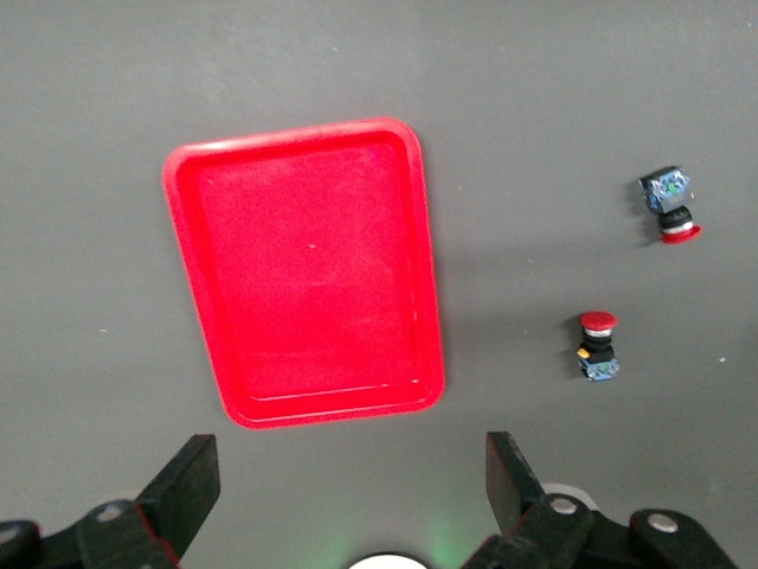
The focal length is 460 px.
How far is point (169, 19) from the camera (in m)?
0.445
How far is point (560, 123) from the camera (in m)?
0.477
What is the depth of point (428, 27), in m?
0.449
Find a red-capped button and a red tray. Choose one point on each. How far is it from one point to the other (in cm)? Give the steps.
Red-capped button: at (593, 320), depth ≈ 52.4 cm
Red tray: at (301, 224), depth ≈ 50.6 cm
Offset across the image ≈ 34.8 cm
Depth offset = 52.4 − 50.6 = 1.8 cm
Distance = √(offset across the image² + depth offset²) = √(34.8² + 1.8²) = 34.8 cm
